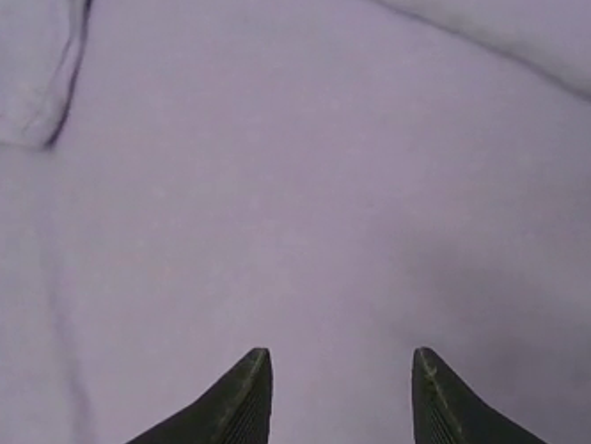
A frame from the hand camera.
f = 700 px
fingers to the cloth at (297, 167) how far
Approximately 8.7 centimetres.

